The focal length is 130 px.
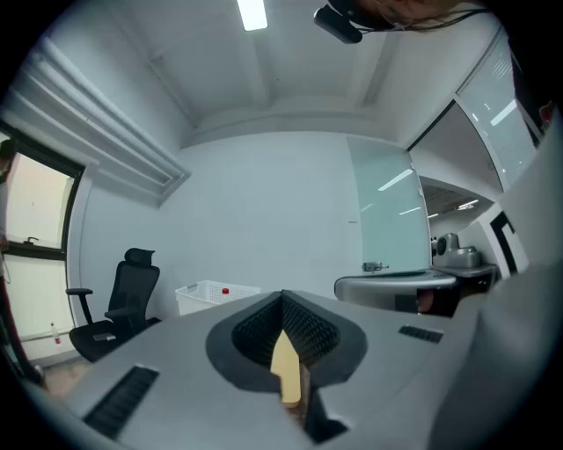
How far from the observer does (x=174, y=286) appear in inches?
46.23

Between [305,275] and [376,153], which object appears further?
[376,153]

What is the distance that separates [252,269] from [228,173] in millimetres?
1073

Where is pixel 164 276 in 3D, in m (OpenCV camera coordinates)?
(-1.380, 0.609, 1.197)

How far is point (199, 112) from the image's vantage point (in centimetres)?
156.0

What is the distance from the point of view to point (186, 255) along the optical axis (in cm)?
123.6

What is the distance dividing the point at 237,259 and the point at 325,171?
128.3cm

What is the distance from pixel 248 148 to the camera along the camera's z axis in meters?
1.440

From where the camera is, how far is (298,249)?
120.1 centimetres

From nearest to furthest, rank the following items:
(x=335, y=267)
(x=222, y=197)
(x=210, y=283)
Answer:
(x=210, y=283) → (x=335, y=267) → (x=222, y=197)

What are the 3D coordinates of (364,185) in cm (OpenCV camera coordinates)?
(89.2, -43.4, 127.8)

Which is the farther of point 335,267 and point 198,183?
point 198,183

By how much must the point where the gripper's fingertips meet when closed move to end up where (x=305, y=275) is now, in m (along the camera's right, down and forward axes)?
(0.203, 0.411, 1.044)

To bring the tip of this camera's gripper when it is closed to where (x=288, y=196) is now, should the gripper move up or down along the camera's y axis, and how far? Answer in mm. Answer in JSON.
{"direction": "up", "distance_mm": 336}

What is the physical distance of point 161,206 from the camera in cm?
136.8

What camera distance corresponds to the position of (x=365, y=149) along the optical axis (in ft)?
4.479

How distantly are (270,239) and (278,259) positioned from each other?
0.202m

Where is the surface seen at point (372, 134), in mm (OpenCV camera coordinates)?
(1388, -1391, 1582)

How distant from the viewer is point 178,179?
140.8 cm

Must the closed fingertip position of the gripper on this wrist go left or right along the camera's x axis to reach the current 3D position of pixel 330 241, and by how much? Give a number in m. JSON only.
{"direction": "right", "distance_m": 0.441}

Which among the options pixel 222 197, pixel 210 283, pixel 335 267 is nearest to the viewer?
pixel 210 283

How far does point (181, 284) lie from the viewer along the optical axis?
1.178 metres

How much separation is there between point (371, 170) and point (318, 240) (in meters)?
1.053

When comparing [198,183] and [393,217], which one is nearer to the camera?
[393,217]

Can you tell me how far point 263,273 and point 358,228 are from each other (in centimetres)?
101.3

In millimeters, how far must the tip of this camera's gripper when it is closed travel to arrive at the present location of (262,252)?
1137

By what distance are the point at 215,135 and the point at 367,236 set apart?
2.427m
